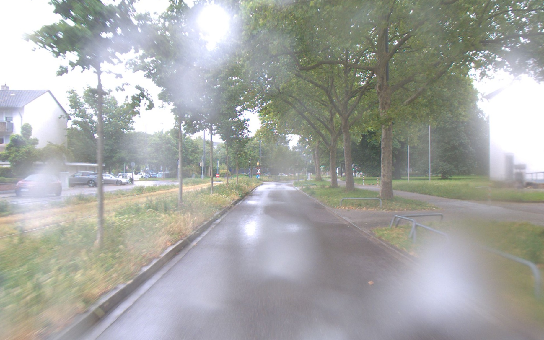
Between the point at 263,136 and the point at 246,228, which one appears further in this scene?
the point at 263,136

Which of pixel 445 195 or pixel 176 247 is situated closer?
pixel 176 247

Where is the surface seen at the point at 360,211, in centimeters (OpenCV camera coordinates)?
(353, 156, 1892)

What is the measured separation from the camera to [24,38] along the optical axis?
646 cm

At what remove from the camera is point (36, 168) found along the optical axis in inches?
1733

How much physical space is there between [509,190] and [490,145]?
32.6 metres

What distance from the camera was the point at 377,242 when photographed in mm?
10641

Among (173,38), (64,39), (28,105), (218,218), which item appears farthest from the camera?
(28,105)

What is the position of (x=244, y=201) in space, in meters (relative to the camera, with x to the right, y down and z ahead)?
(-1.43, 1.55, 24.82)

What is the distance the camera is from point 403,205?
19870 mm

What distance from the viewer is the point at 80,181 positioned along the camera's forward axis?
5136cm

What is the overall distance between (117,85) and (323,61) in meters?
15.1

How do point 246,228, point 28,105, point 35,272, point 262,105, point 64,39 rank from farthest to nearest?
point 28,105
point 262,105
point 246,228
point 64,39
point 35,272

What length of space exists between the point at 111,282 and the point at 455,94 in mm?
24508

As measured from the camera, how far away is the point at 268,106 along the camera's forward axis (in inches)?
1647

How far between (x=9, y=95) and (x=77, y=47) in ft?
208

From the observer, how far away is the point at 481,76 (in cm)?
2580

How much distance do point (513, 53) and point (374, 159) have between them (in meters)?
49.6

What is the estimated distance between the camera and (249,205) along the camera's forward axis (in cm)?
2153

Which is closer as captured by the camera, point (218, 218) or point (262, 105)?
point (218, 218)

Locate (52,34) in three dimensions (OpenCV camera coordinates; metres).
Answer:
(-2.90, -1.71, 6.36)

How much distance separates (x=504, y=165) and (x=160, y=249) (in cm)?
5377

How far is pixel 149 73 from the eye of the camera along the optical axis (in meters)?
14.5
